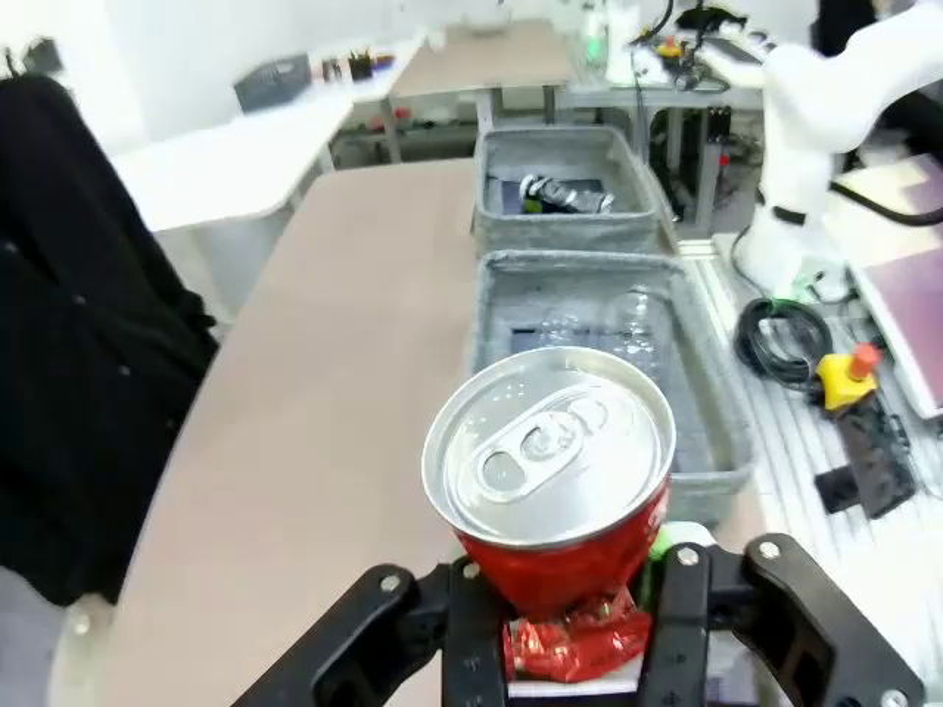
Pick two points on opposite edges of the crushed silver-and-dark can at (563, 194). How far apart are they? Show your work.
True size ~ 12.8 cm
Endpoints: (520, 194), (612, 194)
Size in pixels = 612 - 520 = 92 px
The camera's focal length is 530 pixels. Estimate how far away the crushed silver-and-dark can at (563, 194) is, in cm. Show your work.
Depth = focal length * true size / size in pixels = 530 * 12.8 / 92 = 73.7 cm
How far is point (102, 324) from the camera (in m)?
0.50
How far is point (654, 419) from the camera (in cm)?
9.9
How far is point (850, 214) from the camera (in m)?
0.82
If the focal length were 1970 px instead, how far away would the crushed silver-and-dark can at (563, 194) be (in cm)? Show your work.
Depth = focal length * true size / size in pixels = 1970 * 12.8 / 92 = 274.1 cm
